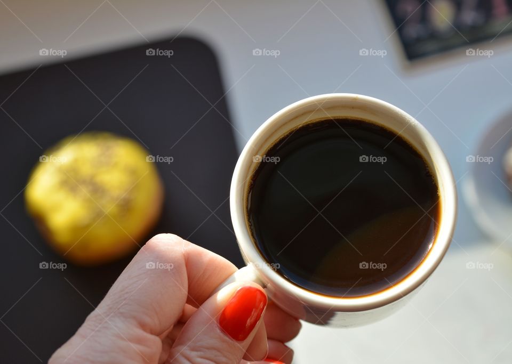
Give me the width of the white ceramic mug, please. In inches, please.
3.2
Ignore everything else; how wide is the mug rim in inches?
3.1
Hey, how wide's the cup of coffee in inches?
3.4
